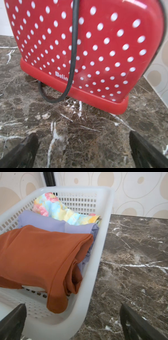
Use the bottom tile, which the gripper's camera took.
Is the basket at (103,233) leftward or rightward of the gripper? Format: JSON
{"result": "right"}
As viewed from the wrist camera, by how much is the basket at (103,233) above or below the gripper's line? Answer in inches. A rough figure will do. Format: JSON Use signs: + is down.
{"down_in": -2}
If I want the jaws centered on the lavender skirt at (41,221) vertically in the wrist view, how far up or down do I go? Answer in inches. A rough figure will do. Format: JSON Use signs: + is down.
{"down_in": -2}
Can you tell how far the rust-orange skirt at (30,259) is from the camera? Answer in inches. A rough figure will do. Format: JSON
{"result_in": 6}
